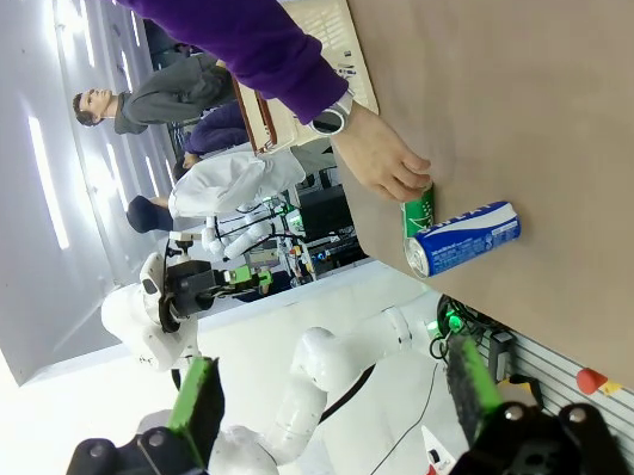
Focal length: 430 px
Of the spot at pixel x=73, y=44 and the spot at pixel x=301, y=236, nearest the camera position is the spot at pixel x=301, y=236.
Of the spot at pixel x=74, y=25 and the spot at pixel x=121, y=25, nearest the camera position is the spot at pixel x=74, y=25.
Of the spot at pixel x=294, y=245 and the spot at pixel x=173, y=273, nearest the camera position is the spot at pixel x=173, y=273.
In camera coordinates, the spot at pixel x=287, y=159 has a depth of 2.1 meters.
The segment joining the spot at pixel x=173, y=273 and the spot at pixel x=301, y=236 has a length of 2.5 meters.
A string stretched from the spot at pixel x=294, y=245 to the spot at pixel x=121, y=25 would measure 5.0 meters.
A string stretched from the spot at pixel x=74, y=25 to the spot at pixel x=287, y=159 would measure 3.9 meters.
